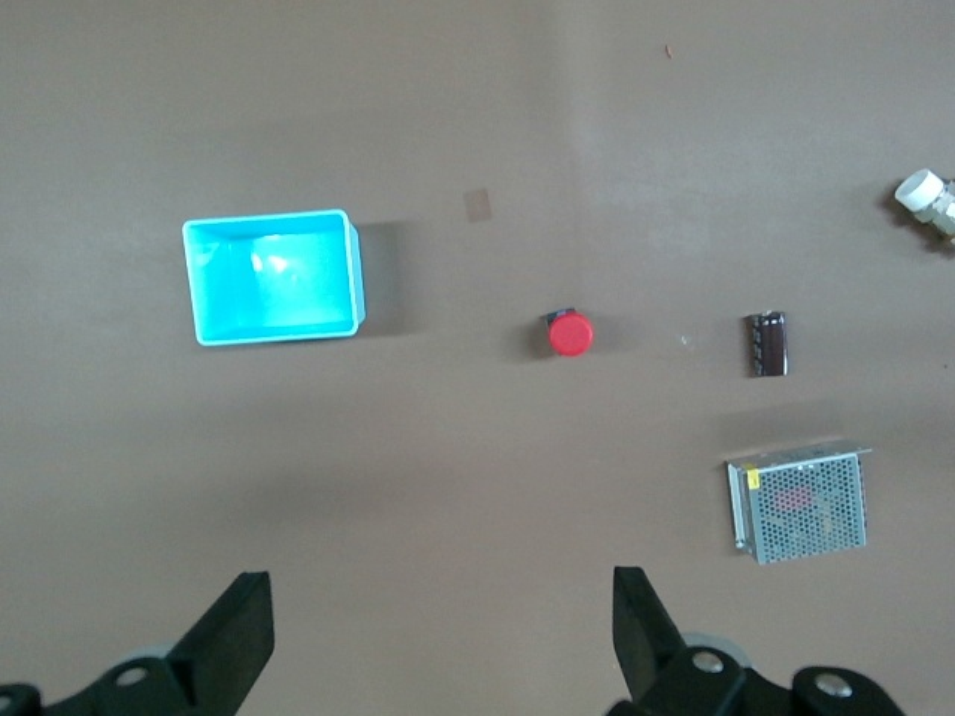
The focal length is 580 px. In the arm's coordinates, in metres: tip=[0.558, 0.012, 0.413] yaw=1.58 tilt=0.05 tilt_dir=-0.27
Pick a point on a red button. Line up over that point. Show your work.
Red button: at (572, 331)
Going straight down, the gripper lands at: (478, 367)
Offset right in the image ≈ 0.083 m
Offset up in the image ≈ 0.040 m
Image right, in the arm's axes = (cos(yaw), sin(yaw)) = (cos(1.58), sin(1.58)) = (-0.009, 1.000)
Image up, in the arm's axes = (-sin(yaw), cos(yaw)) = (-1.000, -0.009)
Move = offset right × image right + offset up × image up = 0.083 × (-0.009, 1.000) + 0.040 × (-1.000, -0.009) = (-0.041, 0.083) m
New position = tip + move = (0.558, 0.012) + (-0.041, 0.083) = (0.517, 0.095) m
Distance to move = √((-0.041)² + 0.083²) = 0.093 m
Already lined up (within 0.02 m)? 0.093 ≥ 0.02, so no
